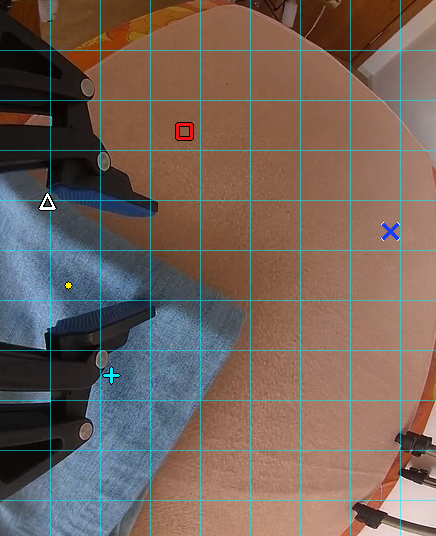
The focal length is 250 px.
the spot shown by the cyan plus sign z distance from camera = 13 cm
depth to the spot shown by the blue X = 23 cm
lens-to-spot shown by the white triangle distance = 13 cm
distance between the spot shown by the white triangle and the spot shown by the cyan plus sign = 12 cm
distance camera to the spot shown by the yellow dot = 13 cm
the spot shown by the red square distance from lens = 18 cm
